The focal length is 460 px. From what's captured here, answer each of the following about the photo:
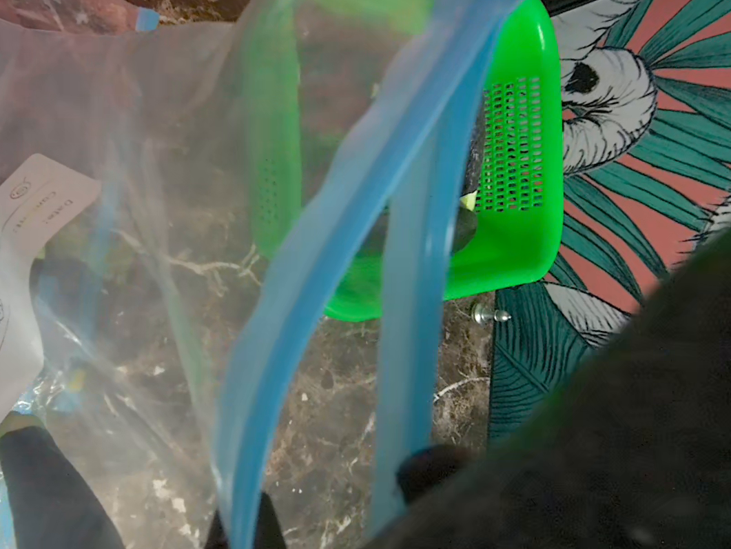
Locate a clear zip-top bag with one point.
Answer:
(95, 154)

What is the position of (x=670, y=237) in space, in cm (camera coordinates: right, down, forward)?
(33.5, -4.2, 64.4)

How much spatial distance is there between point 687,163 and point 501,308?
26.3cm

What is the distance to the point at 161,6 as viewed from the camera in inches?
12.15

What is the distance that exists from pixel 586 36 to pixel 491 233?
343 mm

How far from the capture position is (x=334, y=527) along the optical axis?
0.459 metres

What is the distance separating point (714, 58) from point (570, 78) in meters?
0.148

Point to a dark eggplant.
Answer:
[75,542]

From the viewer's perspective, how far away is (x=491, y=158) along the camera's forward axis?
58.6 centimetres

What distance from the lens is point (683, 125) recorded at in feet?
2.123

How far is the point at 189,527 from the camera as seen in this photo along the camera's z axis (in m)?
0.310

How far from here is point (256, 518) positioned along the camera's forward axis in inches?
3.26

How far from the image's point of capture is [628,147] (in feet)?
2.231

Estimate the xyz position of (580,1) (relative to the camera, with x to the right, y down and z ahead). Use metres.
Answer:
(0.281, -0.352, 0.719)

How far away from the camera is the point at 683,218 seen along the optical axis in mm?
638

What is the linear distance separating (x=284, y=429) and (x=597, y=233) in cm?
48.8
